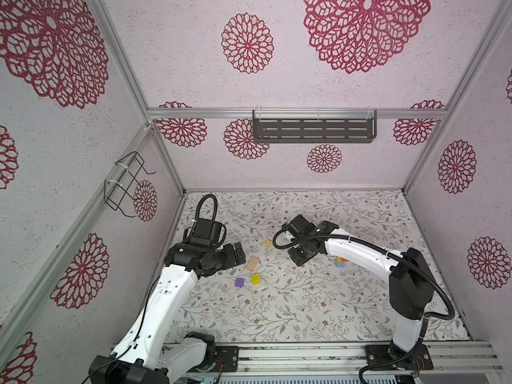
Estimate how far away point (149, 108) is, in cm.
93.6
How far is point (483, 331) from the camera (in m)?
0.801
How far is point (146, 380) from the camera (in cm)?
37.9
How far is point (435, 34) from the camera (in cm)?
76.4
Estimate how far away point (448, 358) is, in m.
0.773
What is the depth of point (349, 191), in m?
1.237
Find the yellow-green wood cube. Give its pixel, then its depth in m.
(256, 279), 0.924 m
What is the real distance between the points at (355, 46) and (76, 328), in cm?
118.8
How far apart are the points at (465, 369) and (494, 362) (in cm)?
10.3
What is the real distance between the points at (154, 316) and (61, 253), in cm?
35.0
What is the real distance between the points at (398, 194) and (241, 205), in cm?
80.9
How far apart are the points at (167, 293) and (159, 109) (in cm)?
79.1
